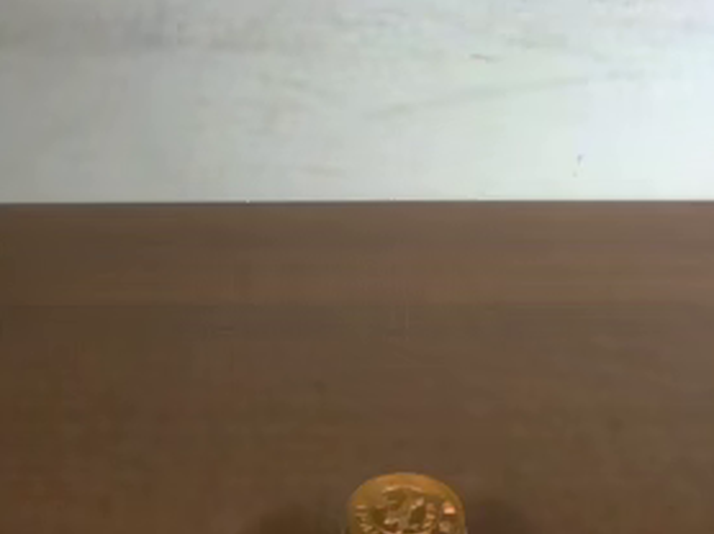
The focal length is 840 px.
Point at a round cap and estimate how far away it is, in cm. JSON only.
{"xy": [407, 517], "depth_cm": 26.9}
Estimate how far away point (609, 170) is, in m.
0.61
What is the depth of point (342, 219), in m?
0.60
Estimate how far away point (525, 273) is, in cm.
52.6
